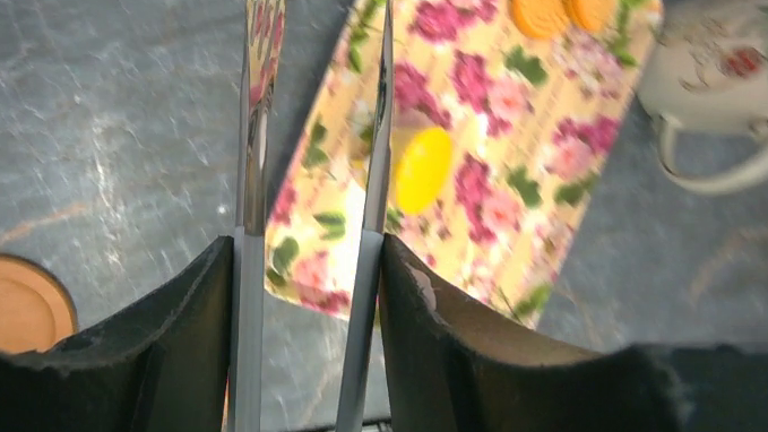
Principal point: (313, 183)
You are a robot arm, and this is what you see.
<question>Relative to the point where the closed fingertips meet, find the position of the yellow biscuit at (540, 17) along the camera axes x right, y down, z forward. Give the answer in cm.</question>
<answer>(15.5, -13.0, 17.8)</answer>
